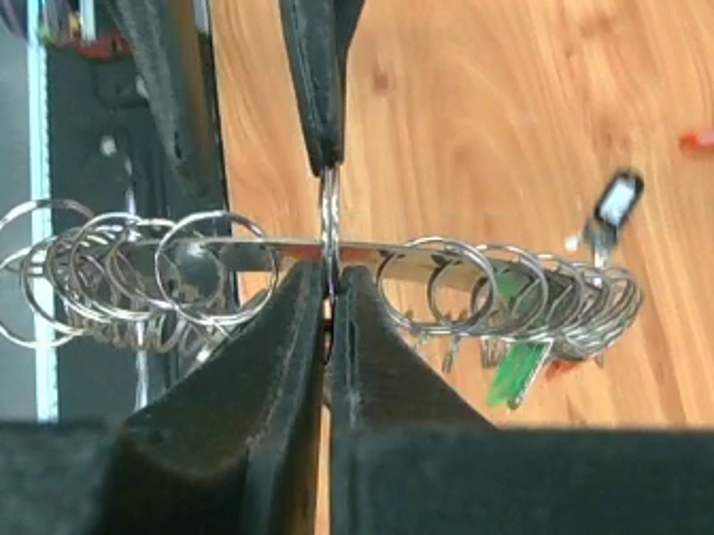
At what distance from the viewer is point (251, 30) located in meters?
0.59

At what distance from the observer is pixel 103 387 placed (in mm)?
532

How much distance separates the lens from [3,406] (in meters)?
0.53

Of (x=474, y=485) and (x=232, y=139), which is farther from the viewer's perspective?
(x=232, y=139)

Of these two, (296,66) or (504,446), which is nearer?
(504,446)

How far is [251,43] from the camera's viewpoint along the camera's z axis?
587 millimetres

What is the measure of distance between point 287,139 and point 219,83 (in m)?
0.07

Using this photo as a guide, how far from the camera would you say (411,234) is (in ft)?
1.83

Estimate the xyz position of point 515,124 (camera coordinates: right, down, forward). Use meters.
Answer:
(0.112, -0.102, 0.578)

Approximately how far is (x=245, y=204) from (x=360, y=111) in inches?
4.11

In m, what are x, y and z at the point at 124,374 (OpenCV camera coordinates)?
(-0.147, 0.067, 0.534)

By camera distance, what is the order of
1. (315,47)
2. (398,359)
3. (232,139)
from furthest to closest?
1. (232,139)
2. (315,47)
3. (398,359)

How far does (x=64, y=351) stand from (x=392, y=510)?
53.9 centimetres

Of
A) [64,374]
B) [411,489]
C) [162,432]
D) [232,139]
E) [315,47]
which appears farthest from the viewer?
[232,139]

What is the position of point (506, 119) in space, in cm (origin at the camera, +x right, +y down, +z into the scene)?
(10.6, -10.5, 57.9)

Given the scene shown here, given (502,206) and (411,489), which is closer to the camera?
(411,489)

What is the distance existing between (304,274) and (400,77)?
1.539 ft

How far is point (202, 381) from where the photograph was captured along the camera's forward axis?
0.307 ft

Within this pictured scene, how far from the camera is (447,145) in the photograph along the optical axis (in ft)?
1.88

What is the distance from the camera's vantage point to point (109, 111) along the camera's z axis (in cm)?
56.8

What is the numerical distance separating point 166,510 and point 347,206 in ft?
1.71

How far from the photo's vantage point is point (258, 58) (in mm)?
584

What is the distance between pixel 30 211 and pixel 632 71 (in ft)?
1.42
